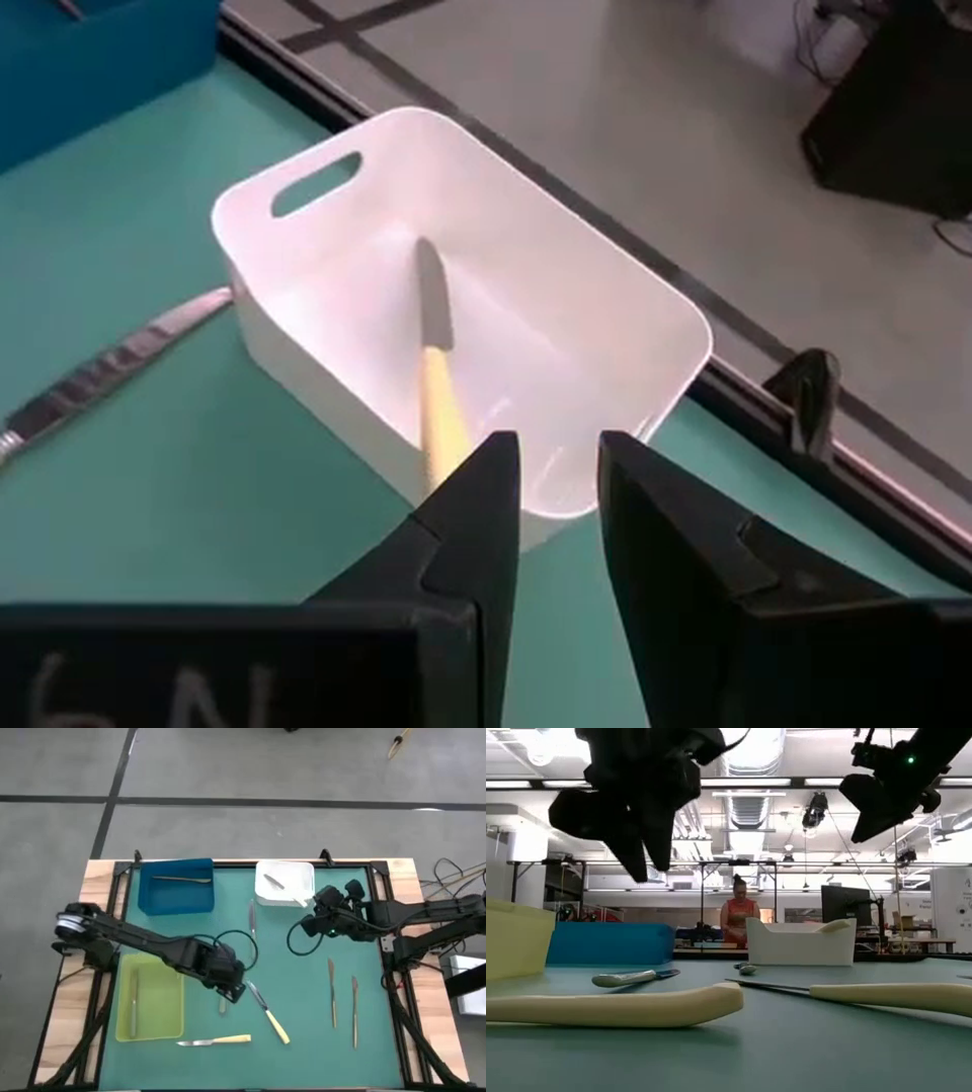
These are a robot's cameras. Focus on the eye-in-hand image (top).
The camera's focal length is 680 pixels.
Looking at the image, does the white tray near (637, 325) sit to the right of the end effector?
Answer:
yes
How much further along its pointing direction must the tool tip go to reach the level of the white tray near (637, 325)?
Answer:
22.2 cm
